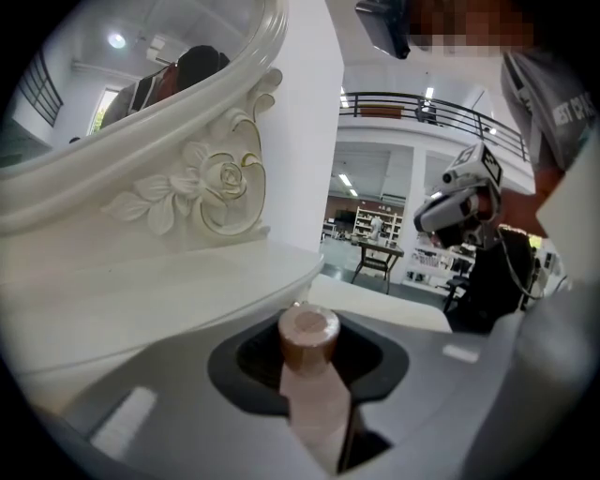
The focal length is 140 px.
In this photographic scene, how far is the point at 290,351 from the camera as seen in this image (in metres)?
0.077

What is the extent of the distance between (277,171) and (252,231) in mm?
162

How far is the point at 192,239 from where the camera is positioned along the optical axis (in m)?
0.152

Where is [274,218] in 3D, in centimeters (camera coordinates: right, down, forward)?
(-7.2, -5.6, 34.6)

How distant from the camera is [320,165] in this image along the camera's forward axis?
56.1cm

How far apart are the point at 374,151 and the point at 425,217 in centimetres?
299.5

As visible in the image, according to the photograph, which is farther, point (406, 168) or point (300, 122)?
point (406, 168)

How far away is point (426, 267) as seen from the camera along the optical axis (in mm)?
2428

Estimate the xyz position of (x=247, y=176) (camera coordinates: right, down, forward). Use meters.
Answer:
(-0.085, -0.099, 0.197)

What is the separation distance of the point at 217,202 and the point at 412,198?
2.589 meters

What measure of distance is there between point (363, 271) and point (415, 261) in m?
1.190

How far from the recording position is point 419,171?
5.692ft

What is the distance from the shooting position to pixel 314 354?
7.5 centimetres

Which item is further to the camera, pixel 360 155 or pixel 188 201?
pixel 360 155

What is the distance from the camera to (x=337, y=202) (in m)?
4.949

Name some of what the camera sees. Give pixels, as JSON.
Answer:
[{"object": "raised ledge", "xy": [188, 282]}, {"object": "small bottle", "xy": [314, 380]}]

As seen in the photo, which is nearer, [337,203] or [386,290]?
[386,290]

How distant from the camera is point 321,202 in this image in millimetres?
686
